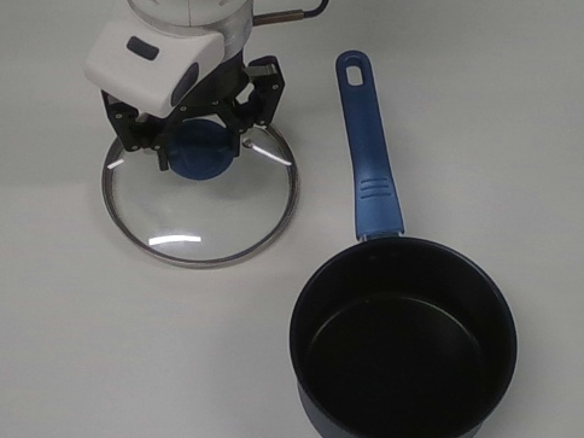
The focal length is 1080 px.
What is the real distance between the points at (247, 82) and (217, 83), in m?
0.059
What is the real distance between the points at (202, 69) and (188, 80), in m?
0.013
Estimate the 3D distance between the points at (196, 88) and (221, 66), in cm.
2.7
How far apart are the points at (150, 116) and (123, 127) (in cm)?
3.7
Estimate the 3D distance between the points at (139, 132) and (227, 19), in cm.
18.8
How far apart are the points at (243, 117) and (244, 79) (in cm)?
6.1
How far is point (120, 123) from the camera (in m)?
0.833
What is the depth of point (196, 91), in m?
0.779
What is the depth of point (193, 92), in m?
0.779
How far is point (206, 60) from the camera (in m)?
0.724
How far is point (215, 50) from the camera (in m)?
0.719
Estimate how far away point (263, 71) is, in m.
0.843
